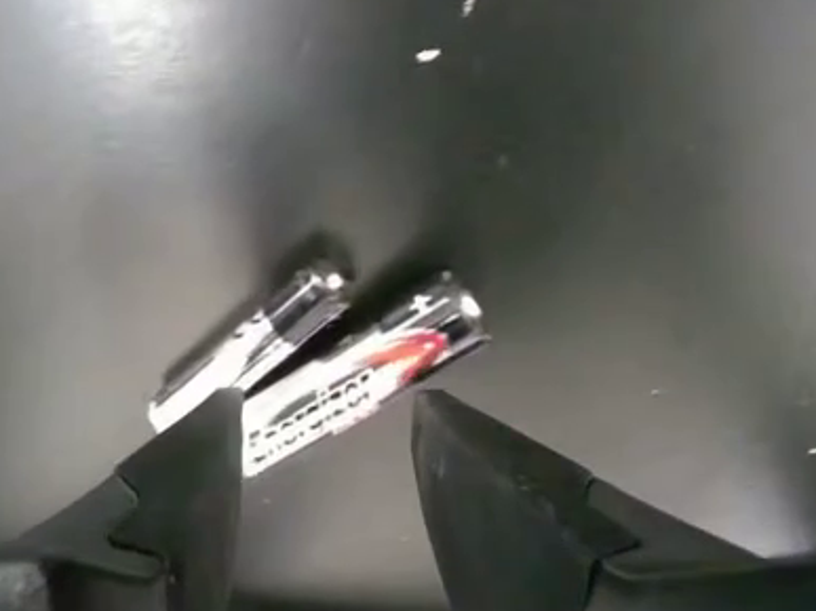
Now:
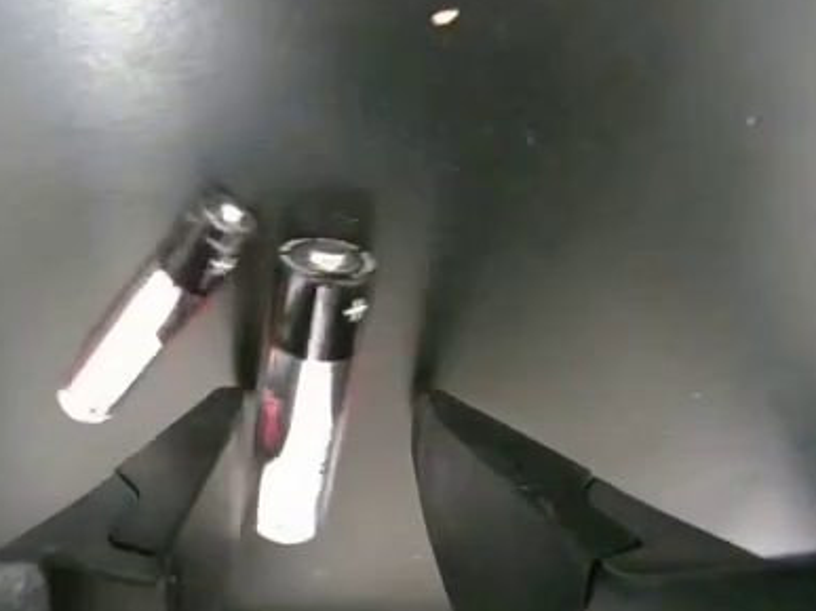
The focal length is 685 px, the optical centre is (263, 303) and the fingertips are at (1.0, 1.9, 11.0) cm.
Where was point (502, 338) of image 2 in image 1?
[489, 340]
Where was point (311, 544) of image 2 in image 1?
[313, 529]
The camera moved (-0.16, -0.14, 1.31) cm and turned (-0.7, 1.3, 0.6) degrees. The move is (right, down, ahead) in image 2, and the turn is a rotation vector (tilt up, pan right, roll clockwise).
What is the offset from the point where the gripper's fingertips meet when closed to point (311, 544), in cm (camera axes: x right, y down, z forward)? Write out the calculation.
In image 1: (313, 529)
Lens distortion: small
With the camera's turn undone = (313, 529) rotated by (0.7, -1.3, -0.6) degrees = (300, 519)
Shift in y = 519 − 544 = -25 px
Pixels from centre = 519 − 303 = 216 px
Depth = (focal length × move down − pixels from centre × move ahead) ÷ shift = (685 × (-0.14) − 216 × 1.31) ÷ (-25) = (-95.9 − 282.96) ÷ (-25) = -378.86 ÷ (-25) = 15.2 cm
Right of the camera = (x − centre x) × depth ÷ focal length = (311 − 263) × 15.2 ÷ 685 = 1.1 cm
Down from the camera = (y − centre y) × depth ÷ focal length = (544 − 303) × 15.2 ÷ 685 = 5.3 cm
From the fingertips = (right, down, depth) − fingertips = (1.1, 5.3, 15.2) − (1.0, 1.9, 11.0) = (0.1, 3.4, 4.2) cm
Is that point where the fingertips would close? no
